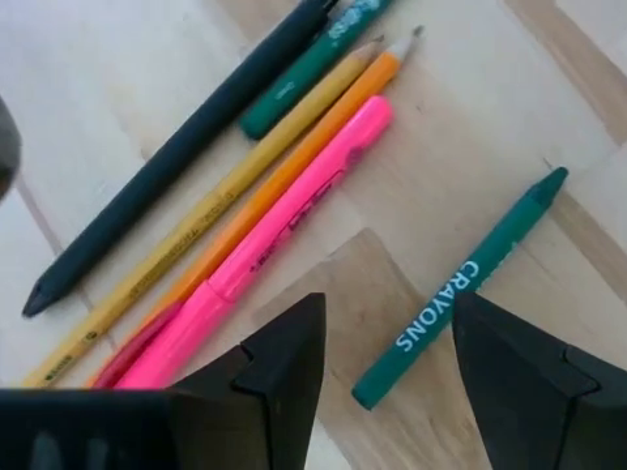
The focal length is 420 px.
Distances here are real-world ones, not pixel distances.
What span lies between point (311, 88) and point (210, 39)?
0.042 meters

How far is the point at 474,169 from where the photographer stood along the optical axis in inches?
4.87

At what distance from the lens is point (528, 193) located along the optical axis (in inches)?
4.56

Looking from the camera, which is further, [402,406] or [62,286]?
[62,286]

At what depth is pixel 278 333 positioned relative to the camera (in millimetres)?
81

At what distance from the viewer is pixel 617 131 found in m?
0.116

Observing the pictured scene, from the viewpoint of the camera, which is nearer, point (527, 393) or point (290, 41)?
point (527, 393)

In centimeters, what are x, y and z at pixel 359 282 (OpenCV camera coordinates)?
(1.4, 1.4, 12.7)

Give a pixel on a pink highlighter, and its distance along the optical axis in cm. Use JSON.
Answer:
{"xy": [285, 223], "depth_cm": 12.9}

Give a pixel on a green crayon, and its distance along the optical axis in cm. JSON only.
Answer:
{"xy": [439, 304], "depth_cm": 11.5}

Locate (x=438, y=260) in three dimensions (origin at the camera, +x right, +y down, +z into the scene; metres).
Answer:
(0.037, 0.008, 0.123)

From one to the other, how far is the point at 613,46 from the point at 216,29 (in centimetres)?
12.8

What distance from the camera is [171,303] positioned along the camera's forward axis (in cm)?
13.5

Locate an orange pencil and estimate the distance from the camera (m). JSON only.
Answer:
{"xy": [311, 144], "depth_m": 0.131}

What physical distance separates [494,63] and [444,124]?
25 mm

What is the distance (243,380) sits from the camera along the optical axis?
0.063m

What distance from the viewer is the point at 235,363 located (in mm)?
69

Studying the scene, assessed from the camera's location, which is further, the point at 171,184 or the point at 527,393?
the point at 171,184

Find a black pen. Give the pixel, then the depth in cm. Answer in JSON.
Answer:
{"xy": [173, 159], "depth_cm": 14.2}

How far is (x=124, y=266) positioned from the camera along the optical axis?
5.76 inches

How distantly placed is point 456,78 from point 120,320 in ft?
0.436
